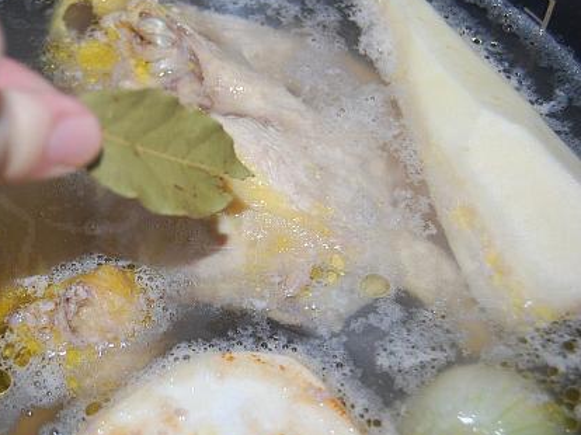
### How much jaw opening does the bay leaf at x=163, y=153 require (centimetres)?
3.1 cm

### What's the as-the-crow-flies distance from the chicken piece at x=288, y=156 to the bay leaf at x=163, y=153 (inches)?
3.6 in

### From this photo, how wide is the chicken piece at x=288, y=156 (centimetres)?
9.3 cm

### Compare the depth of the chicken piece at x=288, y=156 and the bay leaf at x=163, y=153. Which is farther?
the chicken piece

